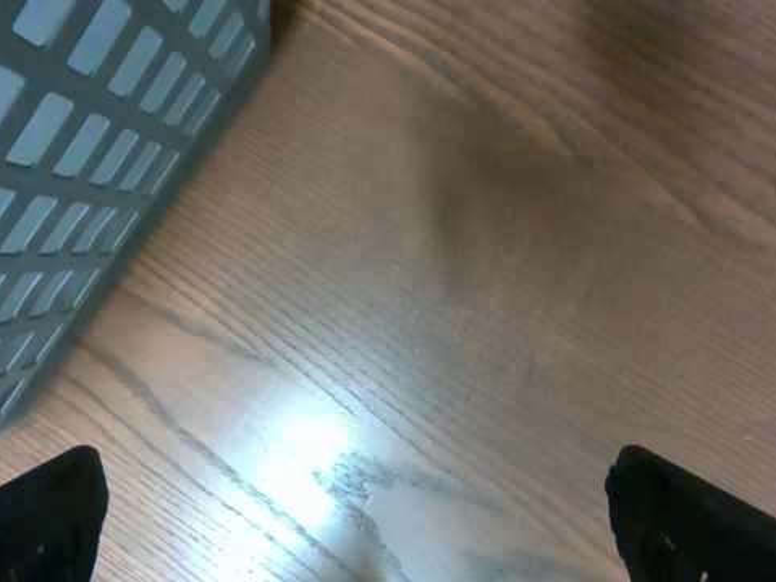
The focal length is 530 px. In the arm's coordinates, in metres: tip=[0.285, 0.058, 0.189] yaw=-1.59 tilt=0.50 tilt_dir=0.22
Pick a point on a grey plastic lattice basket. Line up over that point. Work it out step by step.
Grey plastic lattice basket: at (29, 113)
Spot straight below the gripper: (395, 363)
Gap right in the picture ≈ -0.108 m
Gap up in the picture ≈ 0.089 m
Picture right, in the arm's axes = (cos(yaw), sin(yaw)) = (cos(-1.59), sin(-1.59)) = (-0.019, -1.000)
Picture up, in the arm's axes = (-sin(yaw), cos(yaw)) = (1.000, -0.019)
Move = gap right * picture right + gap up * picture up = -0.108 * (-0.019, -1.000) + 0.089 * (1.000, -0.019) = (0.091, 0.106) m
Goal = tip + move = (0.285, 0.058) + (0.091, 0.106) = (0.376, 0.164) m
Length of the move = sqrt(0.091^2 + 0.106^2) = 0.140 m
Lined up before moving (within 0.02 m)? 0.140 >= 0.02, so no
